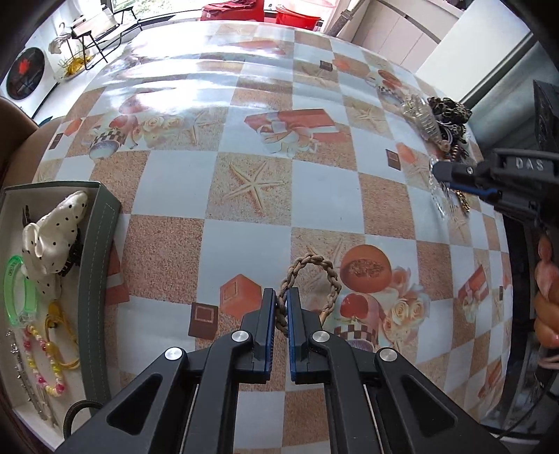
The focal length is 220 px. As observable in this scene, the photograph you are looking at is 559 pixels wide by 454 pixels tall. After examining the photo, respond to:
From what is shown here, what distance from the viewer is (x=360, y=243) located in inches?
7.03

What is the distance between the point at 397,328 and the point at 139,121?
0.331 metres

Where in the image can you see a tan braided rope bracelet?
(314, 276)

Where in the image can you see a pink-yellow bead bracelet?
[41,363]

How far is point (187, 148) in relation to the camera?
0.558 feet

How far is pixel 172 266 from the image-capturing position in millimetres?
144

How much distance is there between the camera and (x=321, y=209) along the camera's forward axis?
0.179 meters

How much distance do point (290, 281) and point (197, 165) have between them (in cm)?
12.3

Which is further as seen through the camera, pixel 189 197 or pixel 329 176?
pixel 329 176

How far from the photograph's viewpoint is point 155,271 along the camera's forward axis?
0.140m

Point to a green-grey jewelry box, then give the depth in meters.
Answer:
(99, 245), 0.118 meters

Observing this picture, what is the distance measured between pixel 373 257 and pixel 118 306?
0.217 m

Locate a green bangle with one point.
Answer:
(19, 289)

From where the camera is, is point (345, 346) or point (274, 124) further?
point (274, 124)

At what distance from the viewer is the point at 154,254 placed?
0.143 metres

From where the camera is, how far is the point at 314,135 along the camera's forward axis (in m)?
0.200

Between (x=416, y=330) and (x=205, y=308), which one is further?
(x=416, y=330)

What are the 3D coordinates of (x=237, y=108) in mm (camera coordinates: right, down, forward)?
(-46, -136, 192)

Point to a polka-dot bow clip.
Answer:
(51, 238)

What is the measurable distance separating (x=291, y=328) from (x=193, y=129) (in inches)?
7.56

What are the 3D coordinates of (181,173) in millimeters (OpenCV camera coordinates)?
(-85, -55, 163)

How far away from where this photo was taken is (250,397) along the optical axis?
0.129 metres
